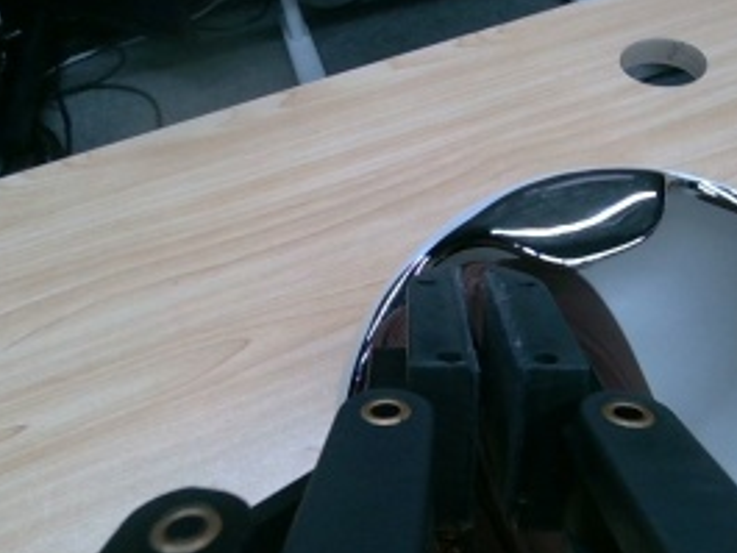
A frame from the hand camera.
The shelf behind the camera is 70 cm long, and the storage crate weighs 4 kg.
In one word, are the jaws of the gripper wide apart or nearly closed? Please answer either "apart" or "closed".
Closed
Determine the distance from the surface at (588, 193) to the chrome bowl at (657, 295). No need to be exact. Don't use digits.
Five centimetres.
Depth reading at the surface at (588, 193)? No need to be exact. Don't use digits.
Fourteen centimetres.
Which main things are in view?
Table, shiny metal dish, black gripper, cables
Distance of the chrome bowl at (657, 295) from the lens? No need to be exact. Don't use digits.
Seventeen centimetres.
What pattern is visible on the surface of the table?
The table has a light wood-grain pattern.
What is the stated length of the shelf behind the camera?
The stated length of the shelf is 70 cm.
